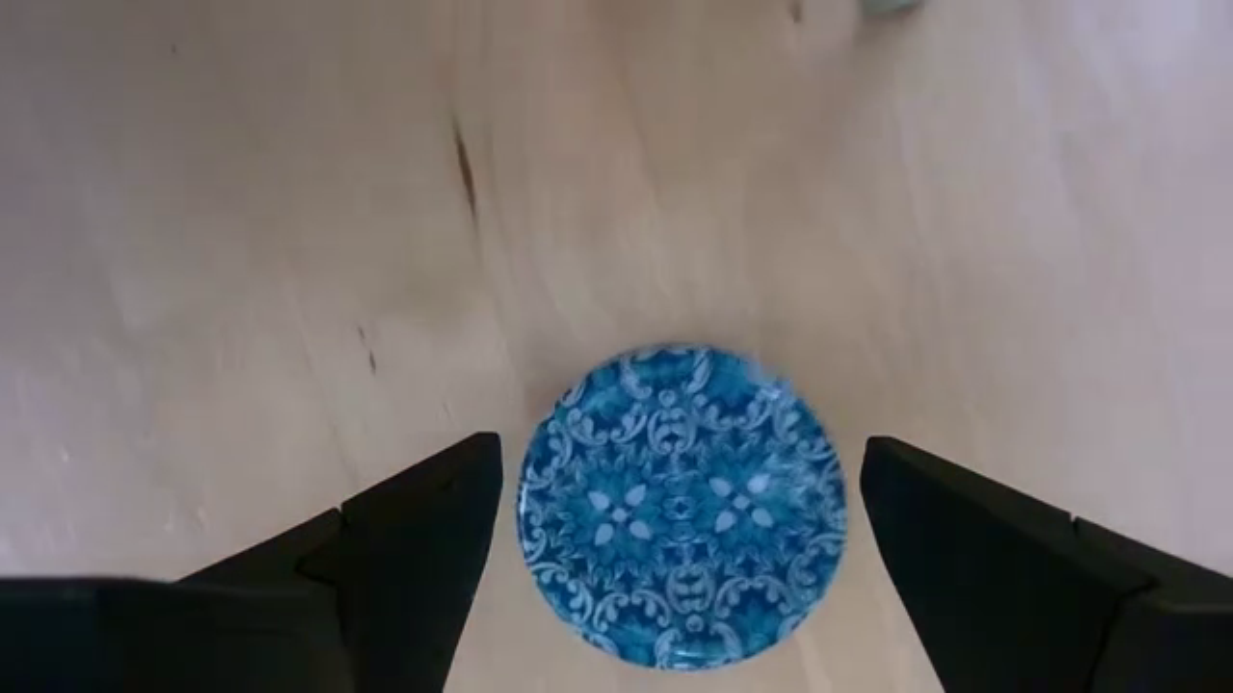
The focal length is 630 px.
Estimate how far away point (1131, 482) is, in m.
0.15
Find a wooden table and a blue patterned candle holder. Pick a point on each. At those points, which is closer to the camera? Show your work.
Wooden table: at (232, 231), depth ≈ 15.5 cm
Blue patterned candle holder: at (679, 505), depth ≈ 11.5 cm
Compare the depths: 11.5 < 15.5
Answer: blue patterned candle holder
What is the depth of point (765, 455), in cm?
11.4
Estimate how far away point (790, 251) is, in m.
0.15
